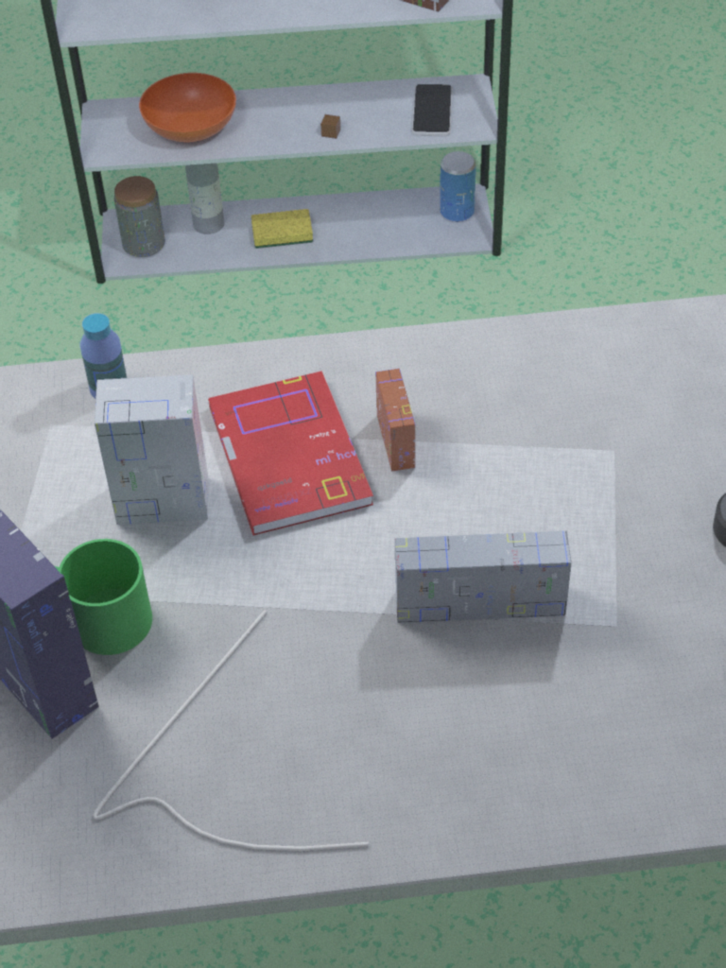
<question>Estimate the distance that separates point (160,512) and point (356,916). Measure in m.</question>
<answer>0.77 m</answer>
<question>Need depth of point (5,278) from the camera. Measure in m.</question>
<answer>3.12 m</answer>
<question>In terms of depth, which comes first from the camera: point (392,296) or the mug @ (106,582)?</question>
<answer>the mug @ (106,582)</answer>
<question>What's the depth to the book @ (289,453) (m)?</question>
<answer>1.84 m</answer>
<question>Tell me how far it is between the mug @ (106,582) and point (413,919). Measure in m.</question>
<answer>0.80 m</answer>
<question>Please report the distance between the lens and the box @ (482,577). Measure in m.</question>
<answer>1.65 m</answer>
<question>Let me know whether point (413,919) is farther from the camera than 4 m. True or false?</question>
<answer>false</answer>
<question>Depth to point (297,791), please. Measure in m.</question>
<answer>1.59 m</answer>
